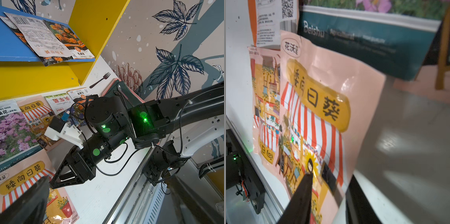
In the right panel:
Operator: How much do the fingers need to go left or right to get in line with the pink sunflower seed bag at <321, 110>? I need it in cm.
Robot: 0.5 centimeters to the left, more or less.
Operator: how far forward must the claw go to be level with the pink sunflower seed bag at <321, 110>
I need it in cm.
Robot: That'd be 1.8 centimeters.
